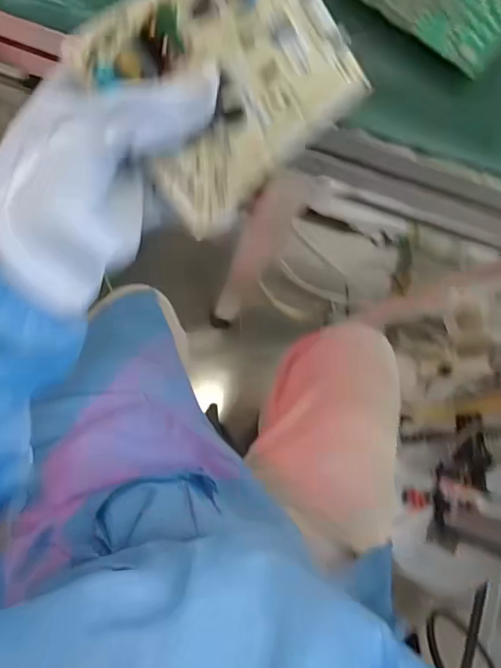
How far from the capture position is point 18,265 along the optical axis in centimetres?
18.3

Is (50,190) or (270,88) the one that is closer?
(50,190)

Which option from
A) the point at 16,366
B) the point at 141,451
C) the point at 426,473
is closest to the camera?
the point at 16,366

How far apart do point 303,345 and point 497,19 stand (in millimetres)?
396

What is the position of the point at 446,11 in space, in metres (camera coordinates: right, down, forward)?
(0.134, -0.226, 0.335)

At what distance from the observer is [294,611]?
0.229 m

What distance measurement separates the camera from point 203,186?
22.3cm

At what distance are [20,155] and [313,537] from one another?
436 millimetres

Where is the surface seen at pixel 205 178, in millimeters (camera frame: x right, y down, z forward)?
(-24, -77, 224)

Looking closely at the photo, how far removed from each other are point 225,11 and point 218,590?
0.283 meters

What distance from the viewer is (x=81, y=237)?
0.196m

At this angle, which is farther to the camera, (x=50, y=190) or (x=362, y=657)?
(x=362, y=657)

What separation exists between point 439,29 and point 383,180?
0.105m

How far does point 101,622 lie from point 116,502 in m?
0.206

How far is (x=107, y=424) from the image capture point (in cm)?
48.7

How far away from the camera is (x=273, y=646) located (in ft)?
0.681

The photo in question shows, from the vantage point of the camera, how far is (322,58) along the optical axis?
0.251m

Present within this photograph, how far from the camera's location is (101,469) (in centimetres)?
46.2

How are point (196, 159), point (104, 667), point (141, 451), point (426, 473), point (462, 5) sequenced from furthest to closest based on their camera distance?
point (426, 473) > point (141, 451) > point (462, 5) > point (196, 159) > point (104, 667)

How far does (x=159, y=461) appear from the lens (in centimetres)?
47.4

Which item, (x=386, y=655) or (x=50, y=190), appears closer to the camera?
(x=50, y=190)

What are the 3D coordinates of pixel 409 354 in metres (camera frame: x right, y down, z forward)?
(0.340, 0.044, 1.063)

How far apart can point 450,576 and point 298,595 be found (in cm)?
46.5
